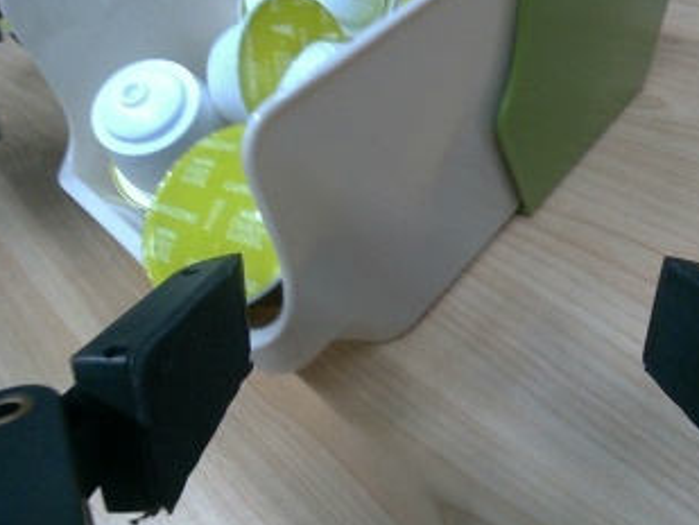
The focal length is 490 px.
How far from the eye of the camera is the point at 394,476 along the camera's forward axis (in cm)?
15.3

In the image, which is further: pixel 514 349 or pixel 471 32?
pixel 514 349

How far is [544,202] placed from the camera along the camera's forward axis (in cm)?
21.1

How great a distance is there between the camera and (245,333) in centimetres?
8.8

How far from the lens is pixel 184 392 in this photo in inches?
2.76

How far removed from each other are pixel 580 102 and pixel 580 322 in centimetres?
8.7

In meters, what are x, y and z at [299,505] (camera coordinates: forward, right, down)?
(0.153, -0.015, 0.075)

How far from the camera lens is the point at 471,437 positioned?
15.5 cm

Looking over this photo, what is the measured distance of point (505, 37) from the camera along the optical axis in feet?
0.427

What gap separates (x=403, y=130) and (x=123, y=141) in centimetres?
9.6

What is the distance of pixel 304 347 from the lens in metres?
0.135

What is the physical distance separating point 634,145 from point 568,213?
0.057 meters

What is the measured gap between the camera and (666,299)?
0.078 m

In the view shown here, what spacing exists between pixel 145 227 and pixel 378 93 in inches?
2.92

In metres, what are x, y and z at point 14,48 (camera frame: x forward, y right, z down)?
(0.431, -0.275, -0.177)

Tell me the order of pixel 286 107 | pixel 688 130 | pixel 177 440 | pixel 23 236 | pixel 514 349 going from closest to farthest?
pixel 177 440, pixel 286 107, pixel 514 349, pixel 688 130, pixel 23 236

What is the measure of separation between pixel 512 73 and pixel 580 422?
4.33 inches

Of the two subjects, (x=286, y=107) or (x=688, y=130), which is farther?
(x=688, y=130)

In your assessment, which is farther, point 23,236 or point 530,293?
point 23,236

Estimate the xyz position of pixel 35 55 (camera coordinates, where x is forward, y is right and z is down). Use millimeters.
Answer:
(173, -104, -69)

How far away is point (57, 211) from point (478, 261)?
0.728 feet

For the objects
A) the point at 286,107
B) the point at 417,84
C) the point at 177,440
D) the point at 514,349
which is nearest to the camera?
the point at 177,440

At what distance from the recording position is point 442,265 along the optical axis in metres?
0.175
